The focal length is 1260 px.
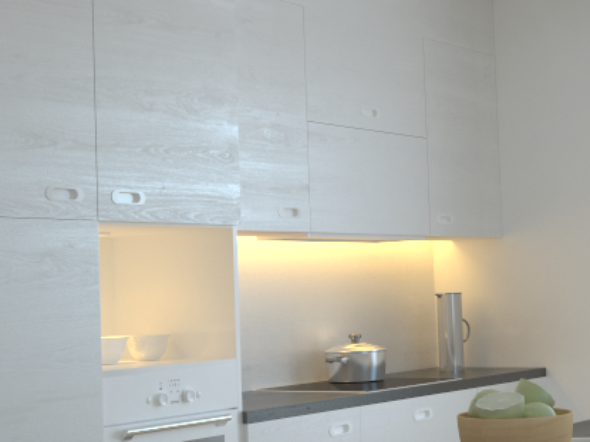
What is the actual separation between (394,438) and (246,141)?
48.8 inches

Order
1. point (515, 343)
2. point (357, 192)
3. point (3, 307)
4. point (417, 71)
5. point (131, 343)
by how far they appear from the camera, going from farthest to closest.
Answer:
point (515, 343) > point (417, 71) > point (357, 192) > point (131, 343) > point (3, 307)

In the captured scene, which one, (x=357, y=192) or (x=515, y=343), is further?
(x=515, y=343)

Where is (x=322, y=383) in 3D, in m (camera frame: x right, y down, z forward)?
(0.11, 0.67, 5.18)

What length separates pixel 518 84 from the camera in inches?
226

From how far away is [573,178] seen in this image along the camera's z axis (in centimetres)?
554

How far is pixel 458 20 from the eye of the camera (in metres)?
5.60

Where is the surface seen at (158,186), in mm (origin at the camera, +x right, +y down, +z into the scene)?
(-406, -102, 3842)

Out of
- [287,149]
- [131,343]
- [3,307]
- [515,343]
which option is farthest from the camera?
[515,343]

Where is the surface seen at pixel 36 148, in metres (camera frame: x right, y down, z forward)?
(-0.70, -0.20, 3.50)

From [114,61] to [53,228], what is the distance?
0.54 meters

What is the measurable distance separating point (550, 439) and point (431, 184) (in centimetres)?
328

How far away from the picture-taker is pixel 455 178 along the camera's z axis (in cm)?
549

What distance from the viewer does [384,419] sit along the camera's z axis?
183 inches

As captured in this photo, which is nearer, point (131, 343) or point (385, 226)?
point (131, 343)

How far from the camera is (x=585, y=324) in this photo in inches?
216

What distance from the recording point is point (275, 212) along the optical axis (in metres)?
4.55

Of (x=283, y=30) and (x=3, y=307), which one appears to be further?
(x=283, y=30)

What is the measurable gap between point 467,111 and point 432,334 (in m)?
1.11

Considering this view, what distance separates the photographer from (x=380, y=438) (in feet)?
15.1

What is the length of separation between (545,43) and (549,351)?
4.60 feet

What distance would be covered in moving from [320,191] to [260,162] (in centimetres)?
34

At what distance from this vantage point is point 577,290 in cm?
552
